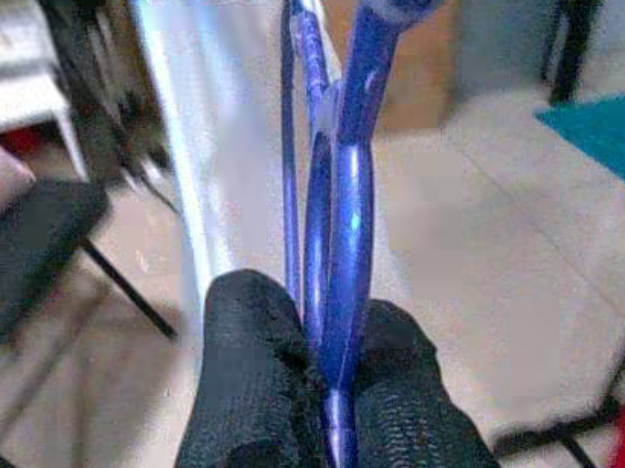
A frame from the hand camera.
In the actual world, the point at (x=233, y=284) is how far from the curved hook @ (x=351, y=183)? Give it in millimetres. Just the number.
26
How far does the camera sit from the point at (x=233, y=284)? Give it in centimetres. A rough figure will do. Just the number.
9
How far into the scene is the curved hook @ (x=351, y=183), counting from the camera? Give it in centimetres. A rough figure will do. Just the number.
7
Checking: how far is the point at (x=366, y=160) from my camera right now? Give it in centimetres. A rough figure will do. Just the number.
7
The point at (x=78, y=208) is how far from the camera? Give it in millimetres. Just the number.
912
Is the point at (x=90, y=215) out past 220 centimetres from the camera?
No.
